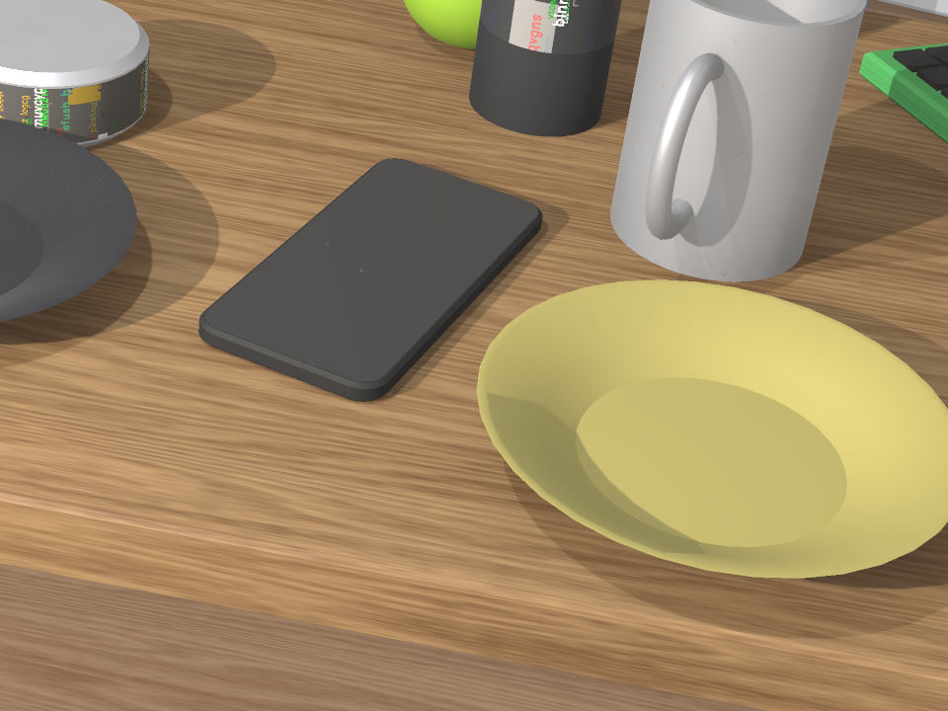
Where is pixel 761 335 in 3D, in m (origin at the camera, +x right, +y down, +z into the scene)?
(0.105, -0.007, 0.720)

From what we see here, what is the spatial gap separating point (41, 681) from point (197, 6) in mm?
1089

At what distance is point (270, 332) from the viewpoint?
2.277 feet

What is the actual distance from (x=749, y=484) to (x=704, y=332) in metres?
0.078

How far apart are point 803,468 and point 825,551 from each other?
54 mm

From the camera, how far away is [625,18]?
97.2 centimetres

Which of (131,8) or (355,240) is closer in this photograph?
(355,240)

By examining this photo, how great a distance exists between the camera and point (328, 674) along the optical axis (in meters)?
1.919

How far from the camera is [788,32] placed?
71.6cm

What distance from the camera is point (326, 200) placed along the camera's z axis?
790 millimetres

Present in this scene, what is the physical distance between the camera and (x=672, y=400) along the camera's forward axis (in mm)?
698

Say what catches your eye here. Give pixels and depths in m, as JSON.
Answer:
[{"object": "phone", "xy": [371, 278], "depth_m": 0.731}, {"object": "mug", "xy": [735, 131], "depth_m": 0.739}]

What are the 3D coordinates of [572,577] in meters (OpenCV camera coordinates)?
(0.031, 0.070, 0.618)

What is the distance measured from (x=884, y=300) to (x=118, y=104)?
1.042ft

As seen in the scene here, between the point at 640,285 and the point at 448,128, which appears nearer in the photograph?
the point at 640,285

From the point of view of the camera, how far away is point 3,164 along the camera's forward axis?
0.761 m

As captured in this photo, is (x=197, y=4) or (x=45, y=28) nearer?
(x=45, y=28)

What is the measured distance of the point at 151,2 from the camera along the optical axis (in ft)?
3.020
